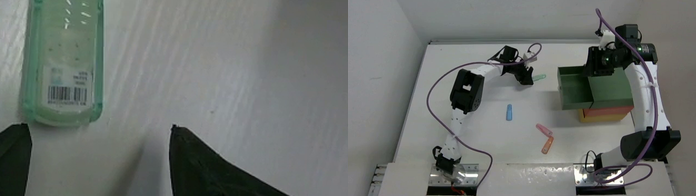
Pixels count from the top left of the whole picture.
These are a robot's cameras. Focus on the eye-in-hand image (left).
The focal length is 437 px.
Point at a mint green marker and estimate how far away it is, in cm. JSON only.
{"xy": [69, 21], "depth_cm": 15.3}
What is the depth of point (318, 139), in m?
0.182
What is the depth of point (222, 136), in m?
0.171
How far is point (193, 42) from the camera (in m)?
0.170
